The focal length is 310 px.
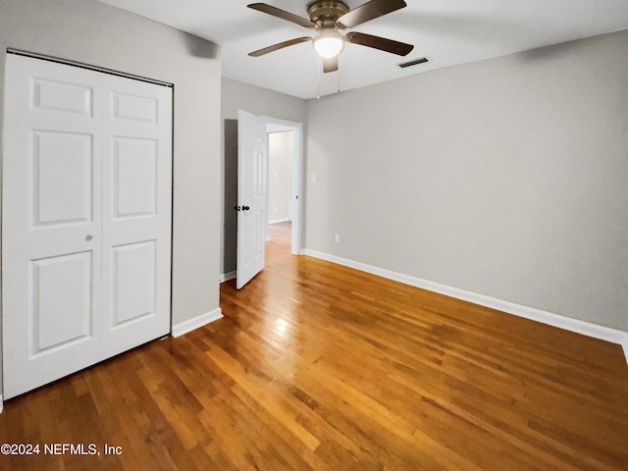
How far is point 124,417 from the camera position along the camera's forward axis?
1.71m

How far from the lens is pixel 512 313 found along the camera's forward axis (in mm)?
3125

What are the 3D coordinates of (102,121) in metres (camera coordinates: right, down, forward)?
(-1.37, -0.74, 2.04)

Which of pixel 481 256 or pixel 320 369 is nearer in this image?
pixel 320 369

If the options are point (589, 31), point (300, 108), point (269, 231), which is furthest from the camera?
point (269, 231)

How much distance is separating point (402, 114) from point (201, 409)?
3.59 m

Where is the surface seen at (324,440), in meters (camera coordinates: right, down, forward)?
(0.05, 1.03, 1.59)

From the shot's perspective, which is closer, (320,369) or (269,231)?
(320,369)

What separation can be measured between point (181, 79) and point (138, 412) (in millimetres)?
2285

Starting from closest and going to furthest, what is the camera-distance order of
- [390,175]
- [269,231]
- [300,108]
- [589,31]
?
1. [589,31]
2. [390,175]
3. [300,108]
4. [269,231]

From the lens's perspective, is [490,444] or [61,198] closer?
[490,444]

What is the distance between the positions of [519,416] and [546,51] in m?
2.95

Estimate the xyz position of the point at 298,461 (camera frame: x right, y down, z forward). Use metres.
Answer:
(-0.07, 1.05, 1.46)

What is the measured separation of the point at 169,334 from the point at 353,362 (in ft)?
4.91

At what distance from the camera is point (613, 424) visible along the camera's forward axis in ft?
5.74

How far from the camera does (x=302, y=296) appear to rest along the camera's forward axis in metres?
3.46

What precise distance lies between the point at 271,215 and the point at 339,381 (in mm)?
6501

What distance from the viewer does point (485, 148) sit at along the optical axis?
3.19 metres

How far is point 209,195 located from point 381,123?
243 centimetres

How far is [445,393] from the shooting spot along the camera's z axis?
1959 millimetres

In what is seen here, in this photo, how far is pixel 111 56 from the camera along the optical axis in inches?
80.7

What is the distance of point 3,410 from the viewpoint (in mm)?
1732

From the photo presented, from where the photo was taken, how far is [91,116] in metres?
1.99
